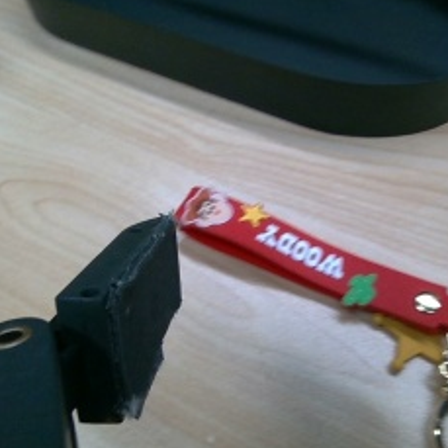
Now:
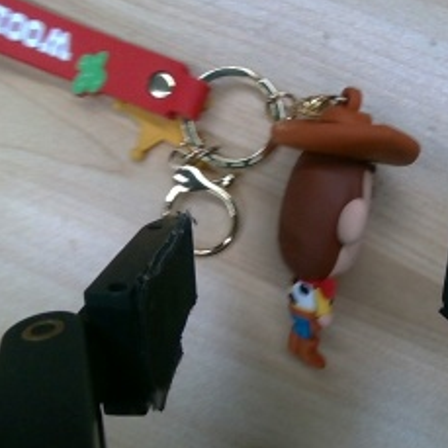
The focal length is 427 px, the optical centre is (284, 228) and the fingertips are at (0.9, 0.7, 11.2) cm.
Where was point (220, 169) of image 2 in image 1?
out of view
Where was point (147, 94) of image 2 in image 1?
[414, 309]
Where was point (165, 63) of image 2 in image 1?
[429, 286]
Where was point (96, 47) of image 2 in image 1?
[366, 270]
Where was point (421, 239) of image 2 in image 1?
out of view
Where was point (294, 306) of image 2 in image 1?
out of view
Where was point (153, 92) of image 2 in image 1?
[419, 308]
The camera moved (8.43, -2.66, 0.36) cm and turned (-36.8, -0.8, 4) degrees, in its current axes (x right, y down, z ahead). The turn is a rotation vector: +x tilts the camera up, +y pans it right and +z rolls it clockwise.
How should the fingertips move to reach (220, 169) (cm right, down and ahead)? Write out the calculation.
Match in image 1: out of view, so can't triangulate
Depth by eye ≈ 13.2 cm
Right of the camera = (x - centre x) * depth / focal length = (220 - 284) * 13.2 / 427 = -2.0 cm
Down from the camera = (y - centre y) * depth / focal length = (169 - 228) * 13.2 / 427 = -1.8 cm
Offset = (right, down, depth) - fingertips = (-2.0, -1.8, 13.2) - (0.9, 0.7, 11.2) = (-2.9, -2.5, 2.0) cm
Would closing now pinch that exact spot? no
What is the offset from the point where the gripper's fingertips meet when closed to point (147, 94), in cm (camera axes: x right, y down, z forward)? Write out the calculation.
Match in image 1: (414, 309)
Lens distortion: small
Corrected for the turn = (414, 309) rotated by (36.8, 0.8, -4) degrees = (430, 8)
Parallax in x = 430 - 147 = 283 px
Pixels from centre = 430 - 284 = 146 px
Depth = (focal length * move right - pixels from centre * move ahead) / parallax = (427 * 8.43 - 146 * 0.36) / 283 = (3599.61 - 52.56) / 283 = 3547.05 / 283 = 12.5 cm
Right of the camera = (x - centre x) * depth / focal length = (147 - 284) * 12.5 / 427 = -4.0 cm
Down from the camera = (y - centre y) * depth / focal length = (94 - 228) * 12.5 / 427 = -3.9 cm
Offset = (right, down, depth) - fingertips = (-4.0, -3.9, 12.5) - (0.9, 0.7, 11.2) = (-4.9, -4.6, 1.3) cm
Would closing now pinch that exact spot? no
